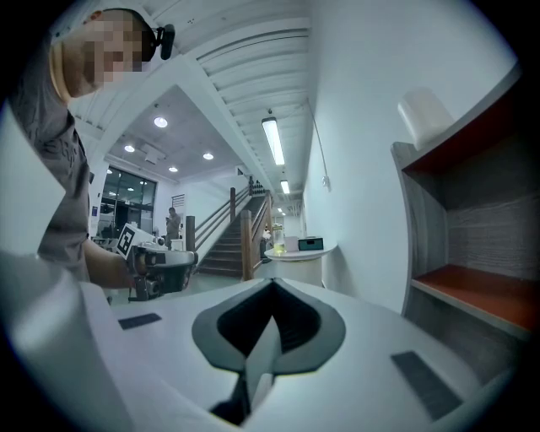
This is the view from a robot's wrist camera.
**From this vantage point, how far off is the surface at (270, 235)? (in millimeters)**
The surface at (270, 235) sits about 3788 millimeters away.

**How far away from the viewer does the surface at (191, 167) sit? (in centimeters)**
Roughly 671.5 centimeters.

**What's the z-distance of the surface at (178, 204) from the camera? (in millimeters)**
About 6979 millimeters from the camera.

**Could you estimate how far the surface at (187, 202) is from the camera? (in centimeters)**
It's about 258.0 centimeters away.

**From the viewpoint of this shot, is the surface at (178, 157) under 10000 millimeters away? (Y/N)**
Y

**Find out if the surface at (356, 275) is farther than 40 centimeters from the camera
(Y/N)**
Y

